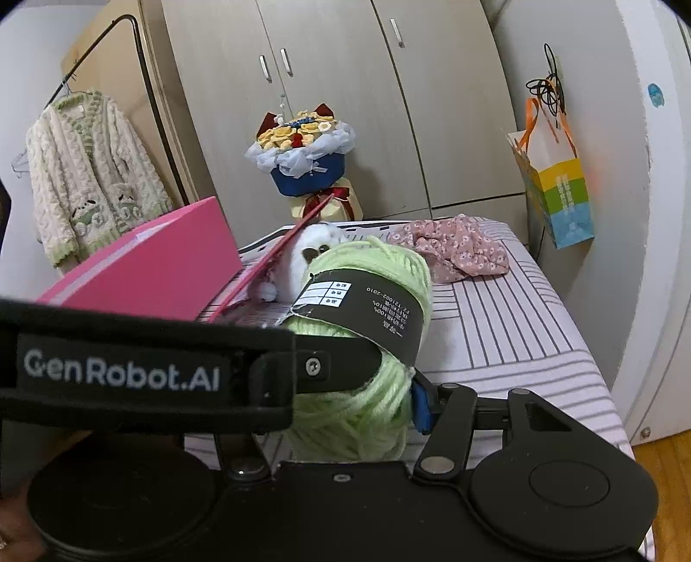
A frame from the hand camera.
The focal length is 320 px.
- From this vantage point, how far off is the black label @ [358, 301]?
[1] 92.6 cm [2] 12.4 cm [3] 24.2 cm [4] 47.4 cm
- [2] 12.4 cm
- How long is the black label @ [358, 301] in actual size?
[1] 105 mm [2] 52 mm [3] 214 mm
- [2] 52 mm
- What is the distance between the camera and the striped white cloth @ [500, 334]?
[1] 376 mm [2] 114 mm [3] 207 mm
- [3] 207 mm
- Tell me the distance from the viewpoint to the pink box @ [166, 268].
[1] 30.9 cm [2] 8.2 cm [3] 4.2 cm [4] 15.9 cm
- [1] 30.9 cm
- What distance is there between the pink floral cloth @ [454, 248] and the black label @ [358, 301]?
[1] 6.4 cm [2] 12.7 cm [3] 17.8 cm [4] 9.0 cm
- [3] 17.8 cm
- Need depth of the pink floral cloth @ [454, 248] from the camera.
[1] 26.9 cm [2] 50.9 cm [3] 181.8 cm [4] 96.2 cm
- [1] 26.9 cm
